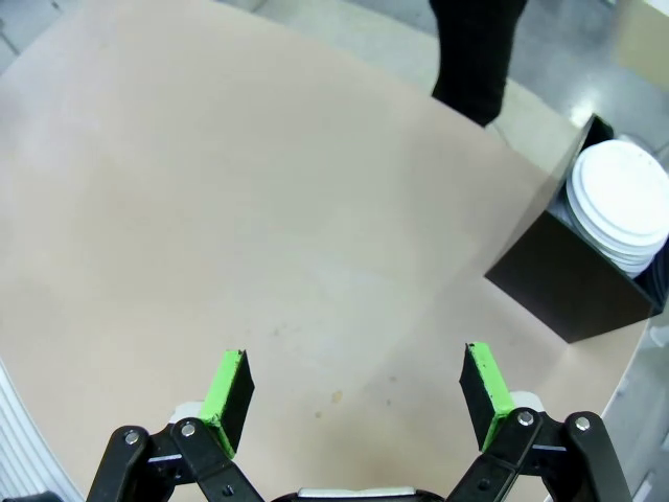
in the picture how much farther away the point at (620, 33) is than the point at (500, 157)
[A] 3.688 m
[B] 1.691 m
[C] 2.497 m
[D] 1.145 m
D
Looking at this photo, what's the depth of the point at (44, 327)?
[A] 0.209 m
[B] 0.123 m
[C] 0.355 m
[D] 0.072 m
C
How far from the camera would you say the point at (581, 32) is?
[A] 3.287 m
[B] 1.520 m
B
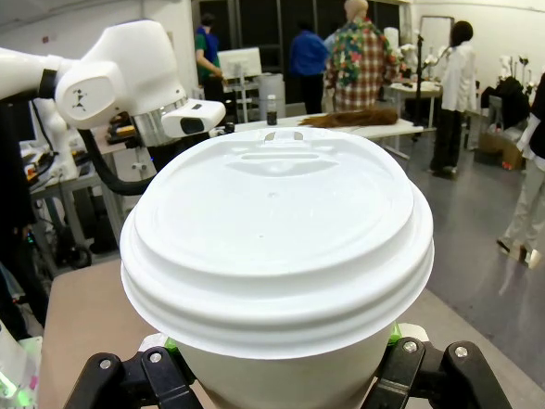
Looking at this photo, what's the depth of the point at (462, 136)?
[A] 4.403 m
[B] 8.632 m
A
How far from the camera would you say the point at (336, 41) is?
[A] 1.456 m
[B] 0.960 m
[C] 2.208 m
C
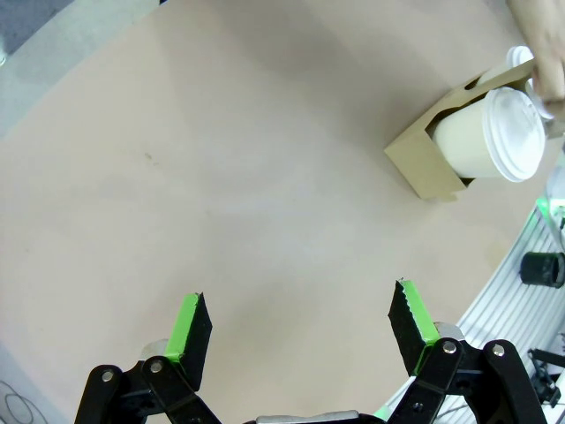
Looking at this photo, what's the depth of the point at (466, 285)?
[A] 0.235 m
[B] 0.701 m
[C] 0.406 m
C
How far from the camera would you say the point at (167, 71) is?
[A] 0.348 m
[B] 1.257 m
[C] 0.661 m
A
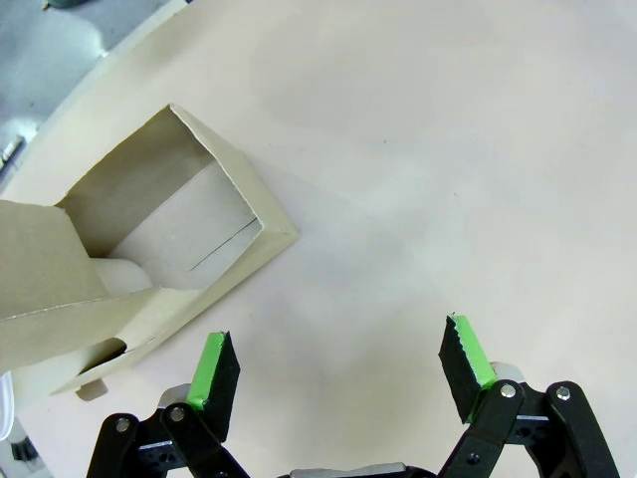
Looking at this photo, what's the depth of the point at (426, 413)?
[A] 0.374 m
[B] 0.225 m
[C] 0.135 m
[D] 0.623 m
B
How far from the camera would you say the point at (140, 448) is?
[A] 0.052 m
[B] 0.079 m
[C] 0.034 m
B
